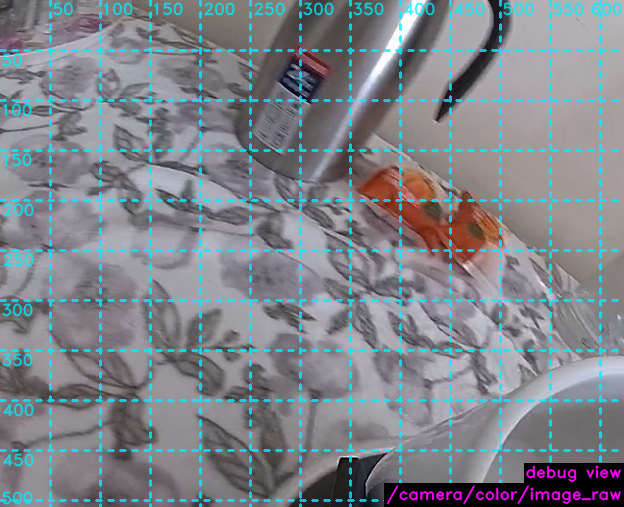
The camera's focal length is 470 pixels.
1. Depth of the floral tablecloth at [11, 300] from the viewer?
I'd say 257 mm.
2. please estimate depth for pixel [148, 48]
The camera is 481 mm from pixel [148, 48].
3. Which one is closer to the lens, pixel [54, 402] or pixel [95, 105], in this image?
Pixel [54, 402] is nearer.
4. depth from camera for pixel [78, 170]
About 340 mm from the camera.
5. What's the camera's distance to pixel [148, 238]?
323 mm or so.
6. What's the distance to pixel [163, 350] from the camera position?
Its depth is about 282 mm.
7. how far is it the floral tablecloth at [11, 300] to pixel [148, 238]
It's about 107 mm.
